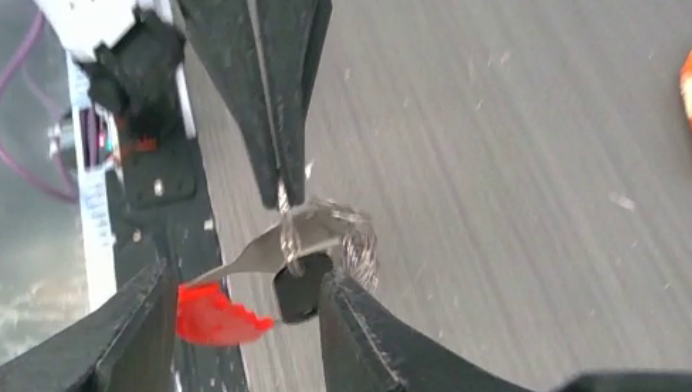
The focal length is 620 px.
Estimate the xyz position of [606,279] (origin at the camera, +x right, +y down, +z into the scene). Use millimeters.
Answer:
(225, 73, 572)

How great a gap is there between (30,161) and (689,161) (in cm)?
64.9

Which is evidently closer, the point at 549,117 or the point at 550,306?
the point at 550,306

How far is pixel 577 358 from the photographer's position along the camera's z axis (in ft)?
1.775

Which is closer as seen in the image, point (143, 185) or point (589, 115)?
point (143, 185)

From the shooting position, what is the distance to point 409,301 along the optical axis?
0.556m

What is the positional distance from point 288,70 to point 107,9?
368 millimetres

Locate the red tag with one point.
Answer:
(220, 318)

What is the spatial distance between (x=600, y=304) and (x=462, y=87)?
246mm

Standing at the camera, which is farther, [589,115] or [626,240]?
[589,115]

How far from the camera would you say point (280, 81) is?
174 mm

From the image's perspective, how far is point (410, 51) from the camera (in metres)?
0.673

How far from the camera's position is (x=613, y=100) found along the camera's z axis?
65.3 cm

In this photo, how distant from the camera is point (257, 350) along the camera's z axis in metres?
0.532

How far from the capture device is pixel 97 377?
0.253 feet

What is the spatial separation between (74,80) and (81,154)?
0.096 meters

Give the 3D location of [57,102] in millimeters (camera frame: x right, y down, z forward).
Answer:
(-315, -102, 633)

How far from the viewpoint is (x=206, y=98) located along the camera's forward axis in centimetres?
64.1

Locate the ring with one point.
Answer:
(319,229)
